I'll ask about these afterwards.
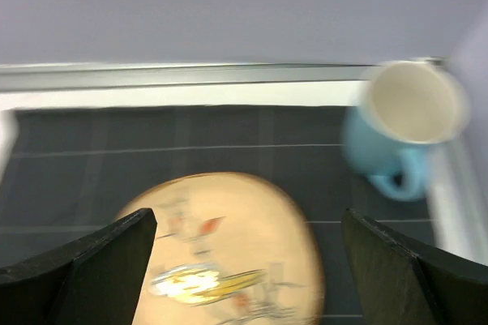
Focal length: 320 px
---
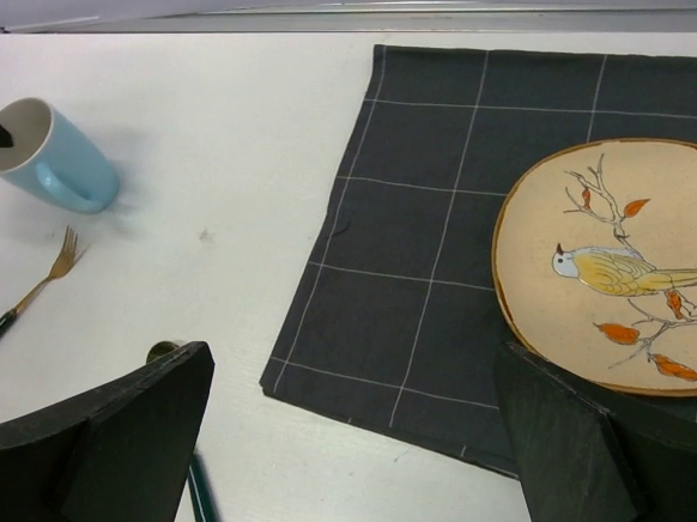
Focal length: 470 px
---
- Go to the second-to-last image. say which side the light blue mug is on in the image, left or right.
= right
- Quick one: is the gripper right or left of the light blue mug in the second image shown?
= right
